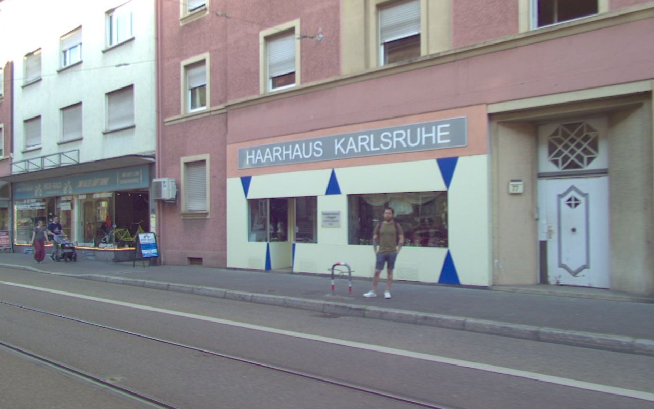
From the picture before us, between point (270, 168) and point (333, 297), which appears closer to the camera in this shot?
point (333, 297)

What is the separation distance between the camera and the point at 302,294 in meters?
10.8

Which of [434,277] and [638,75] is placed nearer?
[638,75]

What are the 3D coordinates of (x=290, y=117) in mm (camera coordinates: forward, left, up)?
(14085, 1016, 2312)

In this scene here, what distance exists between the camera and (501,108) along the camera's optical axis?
10.7 meters

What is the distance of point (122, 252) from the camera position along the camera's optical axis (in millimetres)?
19794

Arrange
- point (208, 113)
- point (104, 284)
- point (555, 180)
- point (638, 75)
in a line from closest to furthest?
point (638, 75) → point (555, 180) → point (104, 284) → point (208, 113)

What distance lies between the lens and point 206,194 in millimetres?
16575

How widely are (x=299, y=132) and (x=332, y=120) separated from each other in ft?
3.69

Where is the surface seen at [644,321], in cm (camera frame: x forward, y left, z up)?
(778, -455, -165)

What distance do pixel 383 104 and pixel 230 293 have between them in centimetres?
555

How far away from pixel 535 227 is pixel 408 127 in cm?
338

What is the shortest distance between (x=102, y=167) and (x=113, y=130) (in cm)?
169

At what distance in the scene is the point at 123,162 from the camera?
1790 centimetres

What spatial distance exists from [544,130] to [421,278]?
3914 millimetres

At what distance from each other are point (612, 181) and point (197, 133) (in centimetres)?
1178

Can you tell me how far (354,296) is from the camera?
10.1m

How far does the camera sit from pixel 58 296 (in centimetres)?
1096

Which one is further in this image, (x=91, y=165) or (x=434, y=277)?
(x=91, y=165)

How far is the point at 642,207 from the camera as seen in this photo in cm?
949

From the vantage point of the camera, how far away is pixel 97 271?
58.1 feet

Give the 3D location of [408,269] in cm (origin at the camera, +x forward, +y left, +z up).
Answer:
(1183, -182, -144)

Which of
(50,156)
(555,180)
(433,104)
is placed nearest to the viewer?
(555,180)
